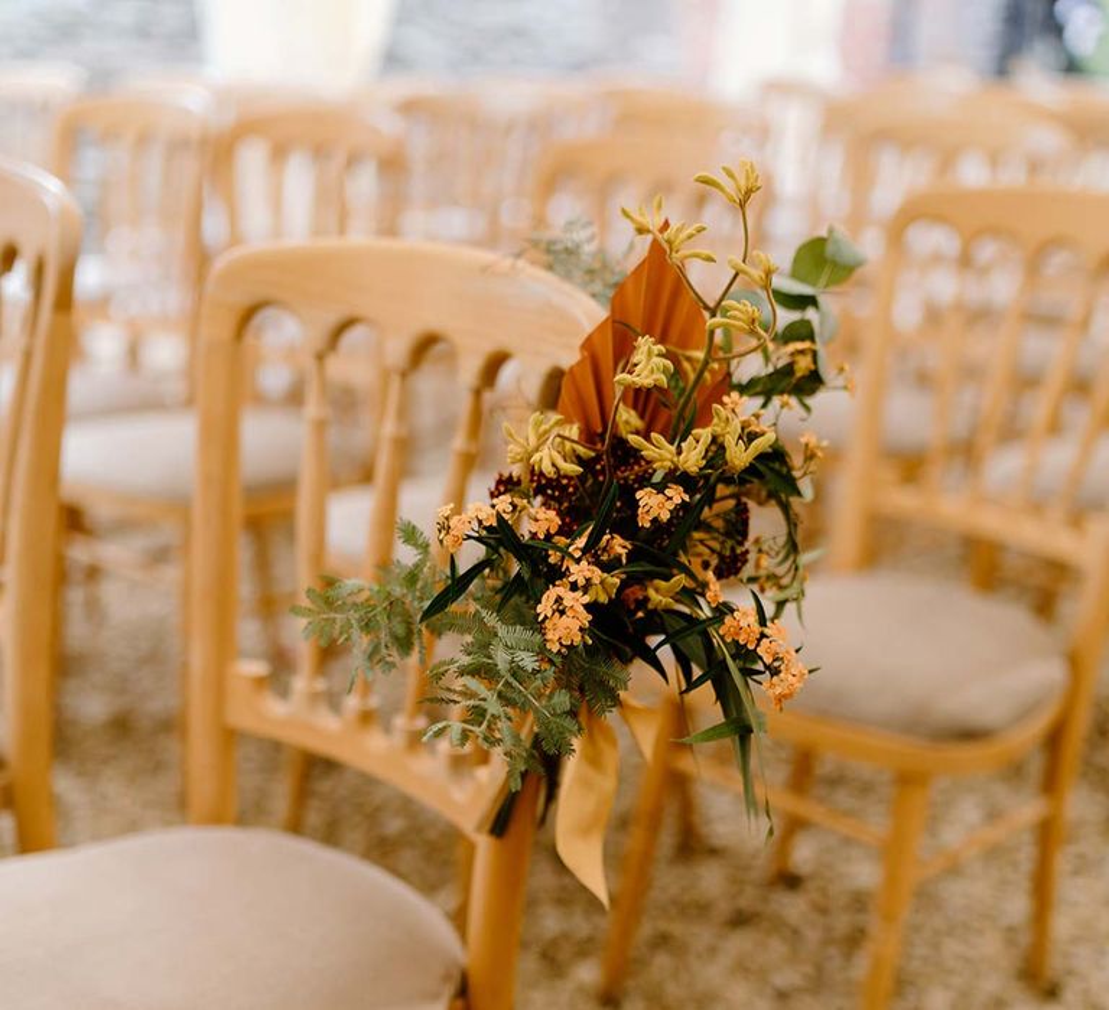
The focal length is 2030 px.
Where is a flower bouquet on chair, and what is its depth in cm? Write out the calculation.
Pixel: (630, 521)
Edges: (480, 740), (832, 233)
Apparent span = √((832 - 480)² + (740 - 233)²) = 617 px
Actual span ≈ 40.4 cm
Distance = focal length · actual span / apparent span = 2030 · 40.4 / 617 = 132.9 cm
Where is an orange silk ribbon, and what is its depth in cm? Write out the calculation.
Pixel: (595, 791)
Edges: (573, 875), (624, 696)
Apparent span = √((624 - 573)² + (875 - 696)²) = 186 px
Actual span ≈ 12.7 cm
Distance = focal length · actual span / apparent span = 2030 · 12.7 / 186 = 138.6 cm
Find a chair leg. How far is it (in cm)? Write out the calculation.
Pixel: (638, 857)
Edges: (607, 1002), (673, 699)
Apparent span = √((673 - 607)² + (1002 - 699)²) = 310 px
Actual span ≈ 33.4 cm
Distance = focal length · actual span / apparent span = 2030 · 33.4 / 310 = 218.7 cm
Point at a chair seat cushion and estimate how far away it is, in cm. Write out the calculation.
Pixel: (922, 655)
Edges: (737, 600), (1066, 675)
Apparent span = √((1066 - 737)² + (675 - 600)²) = 337 px
Actual span ≈ 34.3 cm
Distance = focal length · actual span / apparent span = 2030 · 34.3 / 337 = 206.6 cm
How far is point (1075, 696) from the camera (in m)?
2.15
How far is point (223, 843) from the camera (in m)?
1.66
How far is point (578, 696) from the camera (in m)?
1.29
